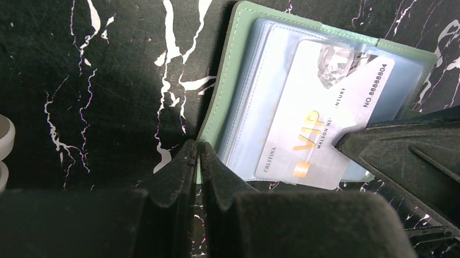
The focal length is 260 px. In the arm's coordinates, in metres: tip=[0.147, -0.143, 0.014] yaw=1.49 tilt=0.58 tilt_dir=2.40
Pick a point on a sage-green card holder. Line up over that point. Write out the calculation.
Sage-green card holder: at (234, 76)
Spot straight below the gripper: (196, 144)
Offset right in the image ≈ 0.018 m
Offset up in the image ≈ 0.041 m
Image right, in the arm's axes = (cos(yaw), sin(yaw)) = (cos(1.49), sin(1.49)) = (0.081, 0.997)
Image up, in the arm's axes = (-sin(yaw), cos(yaw)) = (-0.997, 0.081)
Move = offset right × image right + offset up × image up = 0.018 × (0.081, 0.997) + 0.041 × (-0.997, 0.081) = (-0.039, 0.021) m
New position = tip + move = (0.147, -0.143) + (-0.039, 0.021) = (0.108, -0.122) m
Distance to move = √((-0.039)² + 0.021²) = 0.044 m
Already lined up (within 0.02 m)? 0.044 ≥ 0.02, so no
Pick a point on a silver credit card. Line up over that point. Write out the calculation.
Silver credit card: at (313, 119)
Spot straight below the gripper: (196, 144)
Offset right in the image ≈ 0.064 m
Offset up in the image ≈ 0.014 m
Image right, in the arm's axes = (cos(yaw), sin(yaw)) = (cos(1.49), sin(1.49)) = (0.081, 0.997)
Image up, in the arm's axes = (-sin(yaw), cos(yaw)) = (-0.997, 0.081)
Move = offset right × image right + offset up × image up = 0.064 × (0.081, 0.997) + 0.014 × (-0.997, 0.081) = (-0.009, 0.065) m
New position = tip + move = (0.147, -0.143) + (-0.009, 0.065) = (0.138, -0.078) m
Distance to move = √((-0.009)² + 0.065²) = 0.066 m
Already lined up (within 0.02 m)? 0.066 ≥ 0.02, so no
